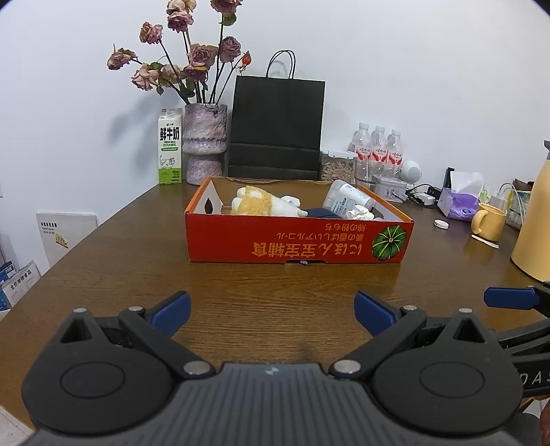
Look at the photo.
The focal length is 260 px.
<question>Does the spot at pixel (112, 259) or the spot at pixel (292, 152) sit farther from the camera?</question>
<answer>the spot at pixel (292, 152)</answer>
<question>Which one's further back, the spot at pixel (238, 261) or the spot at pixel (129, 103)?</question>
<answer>the spot at pixel (129, 103)</answer>
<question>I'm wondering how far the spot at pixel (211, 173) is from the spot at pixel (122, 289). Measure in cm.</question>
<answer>51.5 cm</answer>
